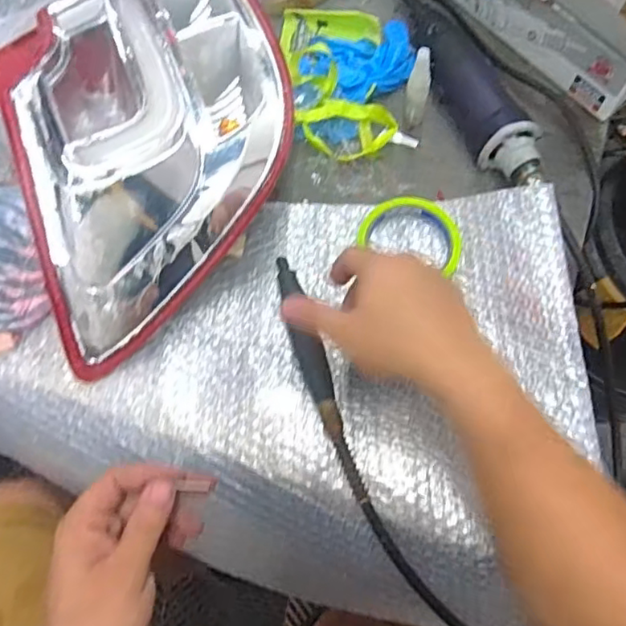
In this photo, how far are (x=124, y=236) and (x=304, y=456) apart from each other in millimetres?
229

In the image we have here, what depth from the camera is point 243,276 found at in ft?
1.853

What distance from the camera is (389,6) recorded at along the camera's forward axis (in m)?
0.683

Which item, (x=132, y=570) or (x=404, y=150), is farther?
(x=404, y=150)

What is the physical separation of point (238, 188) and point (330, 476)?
24.8 cm

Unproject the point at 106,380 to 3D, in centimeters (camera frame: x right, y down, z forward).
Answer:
(-17.7, 5.5, 52.9)

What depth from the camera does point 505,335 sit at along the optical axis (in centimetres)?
53.3

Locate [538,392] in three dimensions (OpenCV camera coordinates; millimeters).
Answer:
(193, 66, 512)

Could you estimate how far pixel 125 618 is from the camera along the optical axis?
387mm

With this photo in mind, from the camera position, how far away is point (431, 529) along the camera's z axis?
1.602 feet

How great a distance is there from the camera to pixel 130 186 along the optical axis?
17.99 inches

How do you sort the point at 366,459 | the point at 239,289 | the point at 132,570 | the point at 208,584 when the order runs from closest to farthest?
the point at 132,570
the point at 366,459
the point at 239,289
the point at 208,584

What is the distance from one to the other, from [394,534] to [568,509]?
158 millimetres

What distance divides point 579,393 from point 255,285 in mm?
297

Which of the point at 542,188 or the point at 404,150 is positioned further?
the point at 404,150

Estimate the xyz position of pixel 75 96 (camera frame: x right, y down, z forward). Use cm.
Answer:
(-21.4, -19.8, 53.6)

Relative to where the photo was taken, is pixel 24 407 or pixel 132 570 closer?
pixel 132 570

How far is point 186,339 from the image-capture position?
21.21 inches

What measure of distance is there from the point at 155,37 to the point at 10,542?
456 mm

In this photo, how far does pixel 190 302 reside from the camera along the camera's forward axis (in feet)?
1.810

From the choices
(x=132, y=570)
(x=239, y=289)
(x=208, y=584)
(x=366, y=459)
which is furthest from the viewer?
(x=208, y=584)

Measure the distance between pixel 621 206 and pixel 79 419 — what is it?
2.090 feet

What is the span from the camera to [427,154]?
61.6cm
